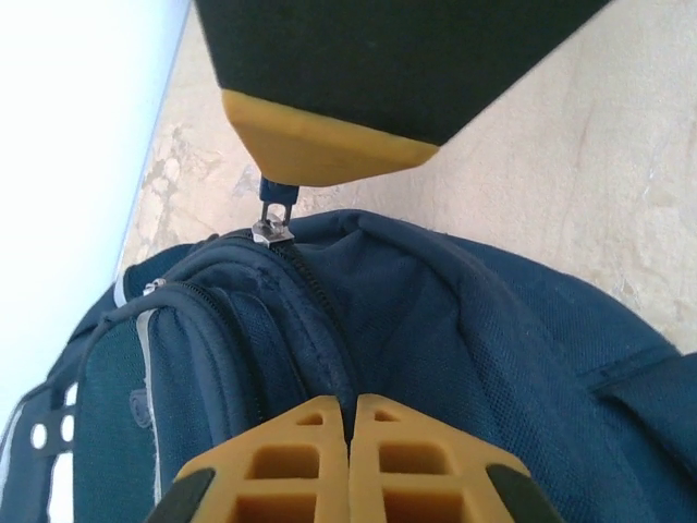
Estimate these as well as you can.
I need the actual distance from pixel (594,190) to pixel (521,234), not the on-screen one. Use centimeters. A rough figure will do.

4cm or so.

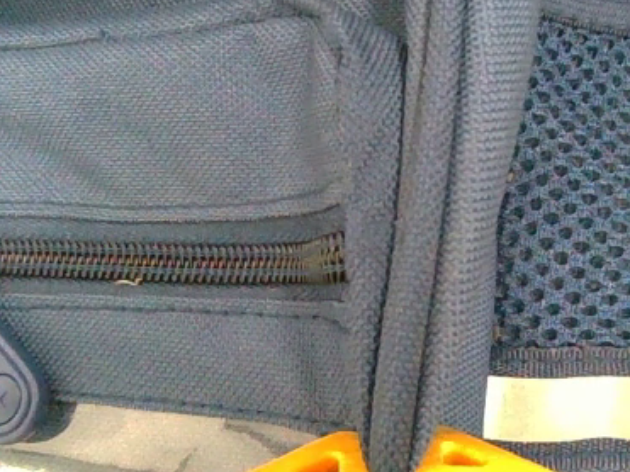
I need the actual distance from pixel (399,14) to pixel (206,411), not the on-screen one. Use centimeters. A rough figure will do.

7cm or so.

